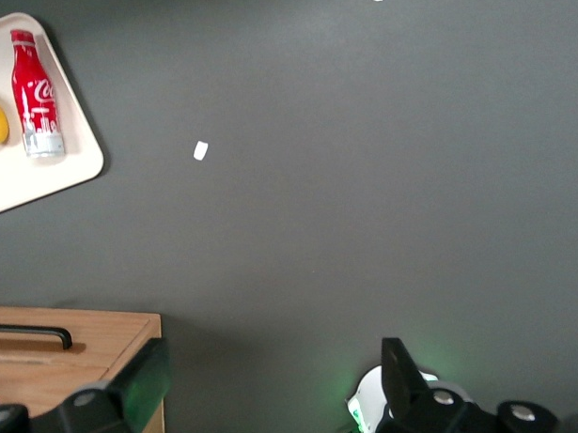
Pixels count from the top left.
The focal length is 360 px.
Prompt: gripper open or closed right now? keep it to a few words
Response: Open, fingers wide apart

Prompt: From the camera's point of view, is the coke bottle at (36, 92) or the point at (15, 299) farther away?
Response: The point at (15, 299) is the more distant one.

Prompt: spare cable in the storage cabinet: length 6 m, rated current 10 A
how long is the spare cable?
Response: The spare cable is 6 m long.

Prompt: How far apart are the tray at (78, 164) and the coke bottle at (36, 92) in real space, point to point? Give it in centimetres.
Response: Approximately 12.4 centimetres.

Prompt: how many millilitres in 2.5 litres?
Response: There are 2500 millilitres in 2.5 litres.

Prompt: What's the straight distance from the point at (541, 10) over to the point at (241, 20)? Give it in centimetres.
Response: roughly 49.4 centimetres

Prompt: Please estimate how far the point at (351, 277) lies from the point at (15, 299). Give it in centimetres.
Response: Just about 62.9 centimetres.

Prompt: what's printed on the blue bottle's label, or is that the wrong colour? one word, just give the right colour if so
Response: Red

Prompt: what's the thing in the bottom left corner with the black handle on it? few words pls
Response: A light wooden box or drawer

